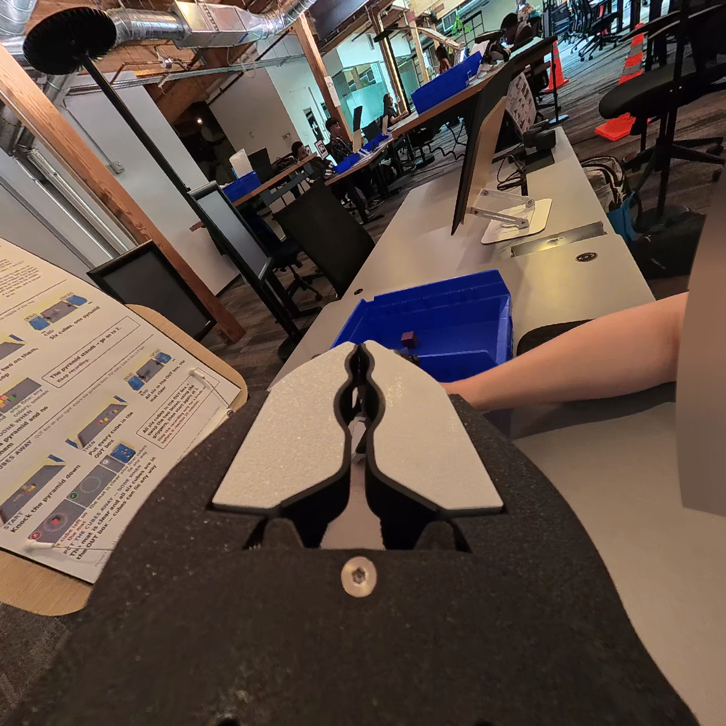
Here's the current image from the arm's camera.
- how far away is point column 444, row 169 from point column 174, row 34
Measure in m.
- About 3.64 meters
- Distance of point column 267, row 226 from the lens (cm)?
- About 303 centimeters
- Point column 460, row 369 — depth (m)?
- About 0.44 meters
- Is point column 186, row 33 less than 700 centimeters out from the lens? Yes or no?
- Yes
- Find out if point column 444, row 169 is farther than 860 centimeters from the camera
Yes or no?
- No
